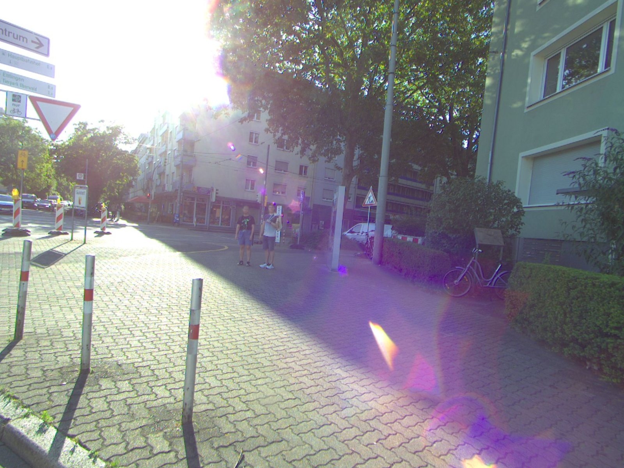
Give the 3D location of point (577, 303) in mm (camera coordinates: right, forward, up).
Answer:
(3059, 4512, -773)

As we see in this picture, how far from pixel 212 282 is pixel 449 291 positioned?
5.30m

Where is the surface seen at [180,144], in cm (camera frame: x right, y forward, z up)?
(-1534, 4478, 1010)

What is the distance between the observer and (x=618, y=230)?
519cm

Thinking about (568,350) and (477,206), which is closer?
(568,350)

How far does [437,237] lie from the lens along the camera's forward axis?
382 inches

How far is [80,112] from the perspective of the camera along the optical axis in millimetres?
7229

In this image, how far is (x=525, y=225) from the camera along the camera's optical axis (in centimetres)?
968

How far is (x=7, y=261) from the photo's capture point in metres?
8.13

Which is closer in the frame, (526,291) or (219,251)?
(526,291)

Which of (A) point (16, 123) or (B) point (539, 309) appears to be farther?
(A) point (16, 123)

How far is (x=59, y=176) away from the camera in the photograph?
55.3 m

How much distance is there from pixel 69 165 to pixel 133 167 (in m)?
8.44

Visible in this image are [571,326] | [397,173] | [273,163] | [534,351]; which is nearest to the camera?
[571,326]

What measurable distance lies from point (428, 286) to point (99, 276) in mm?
7021

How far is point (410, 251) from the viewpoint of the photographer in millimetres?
10207

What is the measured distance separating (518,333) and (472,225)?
3911 mm

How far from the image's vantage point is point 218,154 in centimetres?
4408

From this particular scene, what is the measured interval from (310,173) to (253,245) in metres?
40.5

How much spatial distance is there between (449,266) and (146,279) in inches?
257

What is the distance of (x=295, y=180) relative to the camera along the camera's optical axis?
1943 inches

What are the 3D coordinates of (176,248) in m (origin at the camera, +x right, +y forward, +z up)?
(-4.97, 13.99, -0.51)

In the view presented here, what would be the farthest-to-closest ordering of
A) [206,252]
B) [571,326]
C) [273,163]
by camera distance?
1. [273,163]
2. [206,252]
3. [571,326]
